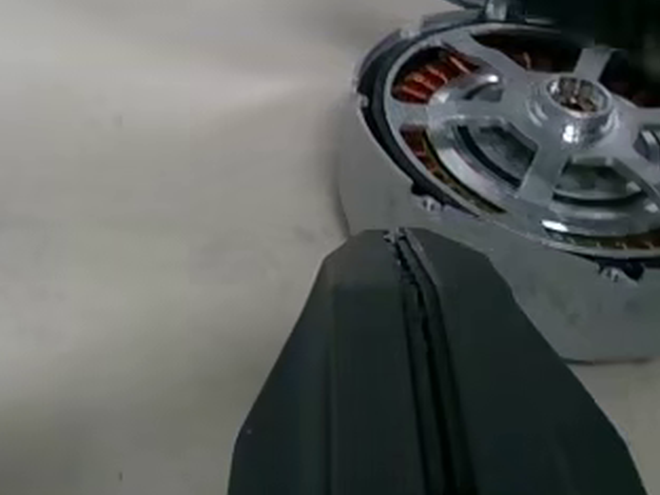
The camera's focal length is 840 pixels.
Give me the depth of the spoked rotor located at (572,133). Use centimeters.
~16.7 cm
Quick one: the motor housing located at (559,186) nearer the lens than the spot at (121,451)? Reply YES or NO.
NO
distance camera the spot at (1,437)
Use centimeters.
~13.6 cm
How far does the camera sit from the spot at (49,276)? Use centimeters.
~16.2 cm
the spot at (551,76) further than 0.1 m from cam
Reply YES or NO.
YES
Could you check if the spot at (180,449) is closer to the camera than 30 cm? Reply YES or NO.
YES
